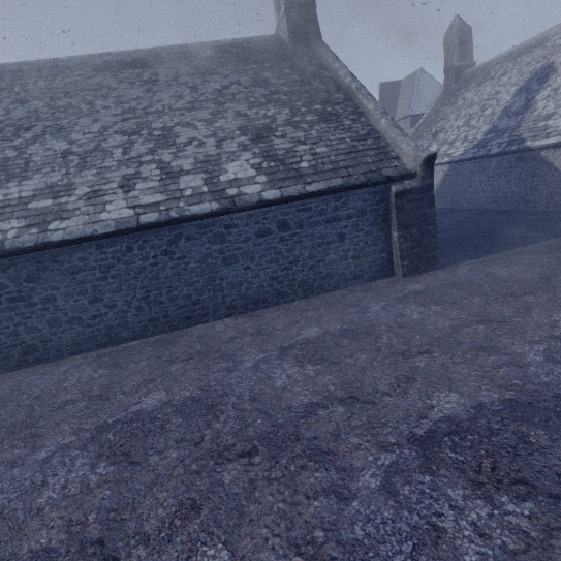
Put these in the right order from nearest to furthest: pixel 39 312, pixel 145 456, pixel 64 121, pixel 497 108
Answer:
pixel 145 456 < pixel 39 312 < pixel 64 121 < pixel 497 108

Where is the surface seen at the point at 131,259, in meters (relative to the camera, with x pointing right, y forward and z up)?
(-3.66, 8.28, 0.51)

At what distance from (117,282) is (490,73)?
26.2 metres

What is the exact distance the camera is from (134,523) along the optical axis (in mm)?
3587

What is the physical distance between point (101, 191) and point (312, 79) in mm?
8073

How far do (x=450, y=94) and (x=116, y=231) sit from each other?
89.0 ft

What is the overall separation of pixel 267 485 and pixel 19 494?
325cm

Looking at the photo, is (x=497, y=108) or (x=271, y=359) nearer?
(x=271, y=359)

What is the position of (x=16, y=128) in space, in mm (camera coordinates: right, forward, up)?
(-7803, 9957, 4494)

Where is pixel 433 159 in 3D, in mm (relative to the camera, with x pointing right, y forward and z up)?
(4106, 8691, 3241)

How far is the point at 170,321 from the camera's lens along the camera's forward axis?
8.82 m

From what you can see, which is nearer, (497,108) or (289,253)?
(289,253)

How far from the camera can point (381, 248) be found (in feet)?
31.2

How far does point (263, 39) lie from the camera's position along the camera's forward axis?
13186mm

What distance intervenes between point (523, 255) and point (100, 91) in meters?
14.3

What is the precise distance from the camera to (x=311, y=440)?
13.8ft

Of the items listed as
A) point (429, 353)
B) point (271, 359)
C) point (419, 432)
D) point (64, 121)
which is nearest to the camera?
point (419, 432)

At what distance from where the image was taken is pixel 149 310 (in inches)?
341

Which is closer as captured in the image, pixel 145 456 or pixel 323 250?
pixel 145 456

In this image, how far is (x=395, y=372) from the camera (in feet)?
17.1

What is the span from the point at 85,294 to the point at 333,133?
26.7 feet

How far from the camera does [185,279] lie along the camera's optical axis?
8643mm

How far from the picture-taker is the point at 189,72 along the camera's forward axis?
38.6ft
